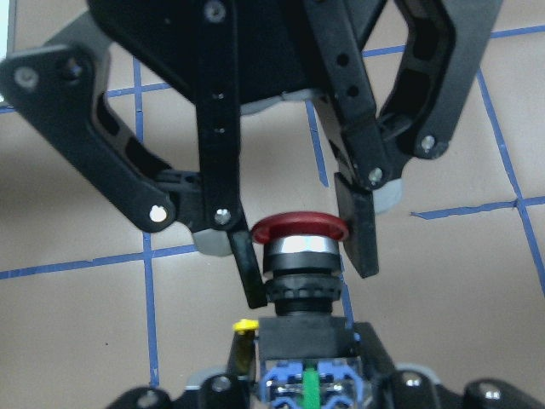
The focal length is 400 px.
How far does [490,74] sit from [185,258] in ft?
1.579

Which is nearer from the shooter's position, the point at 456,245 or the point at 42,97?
the point at 42,97

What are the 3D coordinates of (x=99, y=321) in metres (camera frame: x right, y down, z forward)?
(-0.216, 0.144, 0.487)

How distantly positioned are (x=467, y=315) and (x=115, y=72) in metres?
0.574

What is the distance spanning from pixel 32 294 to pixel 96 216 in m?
0.123

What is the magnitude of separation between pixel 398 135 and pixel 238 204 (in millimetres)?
61

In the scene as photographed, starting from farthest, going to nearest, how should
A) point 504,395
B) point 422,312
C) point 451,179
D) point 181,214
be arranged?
point 451,179 → point 422,312 → point 181,214 → point 504,395

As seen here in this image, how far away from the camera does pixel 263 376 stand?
0.116 meters

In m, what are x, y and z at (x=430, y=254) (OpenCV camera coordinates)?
(0.192, 0.061, 0.486)

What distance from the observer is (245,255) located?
0.463 ft

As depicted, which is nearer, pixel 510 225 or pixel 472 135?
pixel 510 225

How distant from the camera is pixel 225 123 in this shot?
0.376ft

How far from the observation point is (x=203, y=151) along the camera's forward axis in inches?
4.63

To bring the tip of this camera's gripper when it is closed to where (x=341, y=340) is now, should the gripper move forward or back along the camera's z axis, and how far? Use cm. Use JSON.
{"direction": "back", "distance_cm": 2.9}

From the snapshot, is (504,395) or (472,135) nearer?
(504,395)

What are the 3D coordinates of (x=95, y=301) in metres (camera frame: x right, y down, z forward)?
(-0.223, 0.121, 0.494)

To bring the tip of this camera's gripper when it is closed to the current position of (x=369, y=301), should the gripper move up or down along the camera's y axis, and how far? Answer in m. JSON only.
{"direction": "down", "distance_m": 0.058}

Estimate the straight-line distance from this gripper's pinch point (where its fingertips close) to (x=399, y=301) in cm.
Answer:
34.8

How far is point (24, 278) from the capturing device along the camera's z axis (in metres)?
0.506

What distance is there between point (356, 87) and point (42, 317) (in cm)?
51.9

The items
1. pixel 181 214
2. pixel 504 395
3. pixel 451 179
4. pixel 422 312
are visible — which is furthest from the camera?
pixel 451 179

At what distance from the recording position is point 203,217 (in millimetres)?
132

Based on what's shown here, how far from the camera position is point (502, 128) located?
1.717 feet

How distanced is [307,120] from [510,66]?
29.2 centimetres

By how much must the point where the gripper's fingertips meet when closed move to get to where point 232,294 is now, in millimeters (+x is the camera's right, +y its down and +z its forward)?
(-63, 53, 327)

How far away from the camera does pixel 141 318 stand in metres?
0.486

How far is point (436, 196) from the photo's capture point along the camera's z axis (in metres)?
0.505
